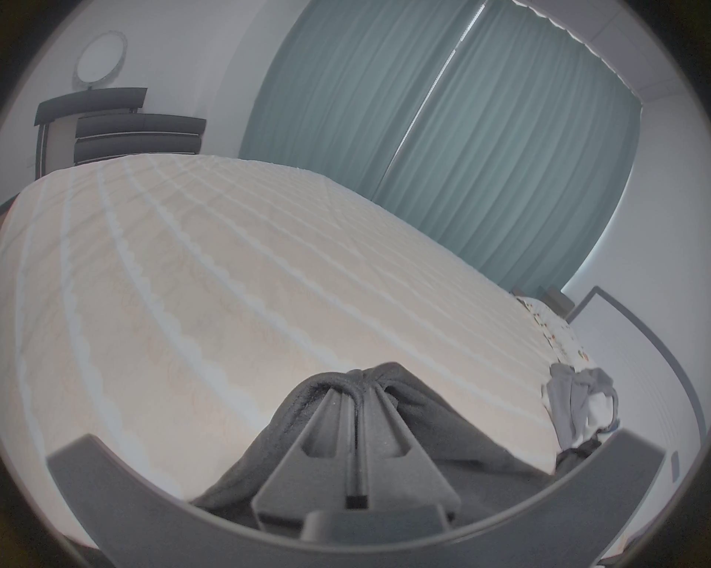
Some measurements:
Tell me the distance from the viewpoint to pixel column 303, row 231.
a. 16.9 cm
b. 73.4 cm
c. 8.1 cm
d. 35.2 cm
d

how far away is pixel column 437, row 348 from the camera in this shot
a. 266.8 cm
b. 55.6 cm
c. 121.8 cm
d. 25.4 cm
d

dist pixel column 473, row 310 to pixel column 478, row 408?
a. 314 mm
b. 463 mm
a

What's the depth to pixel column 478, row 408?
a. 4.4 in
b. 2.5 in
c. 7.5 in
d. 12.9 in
c

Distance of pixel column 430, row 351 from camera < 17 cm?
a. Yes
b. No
b

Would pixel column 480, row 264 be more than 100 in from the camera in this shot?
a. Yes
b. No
b

